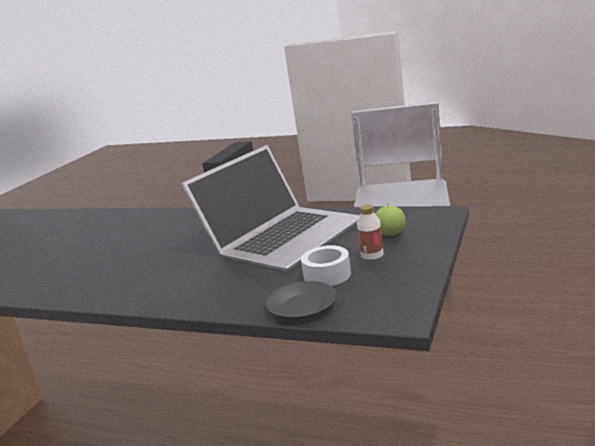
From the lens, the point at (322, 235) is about five feet away.
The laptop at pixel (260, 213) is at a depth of five feet.
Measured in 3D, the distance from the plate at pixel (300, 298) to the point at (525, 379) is five feet.
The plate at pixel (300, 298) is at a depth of four feet.
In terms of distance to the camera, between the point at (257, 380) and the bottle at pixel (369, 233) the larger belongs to the point at (257, 380).
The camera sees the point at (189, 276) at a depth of five feet.
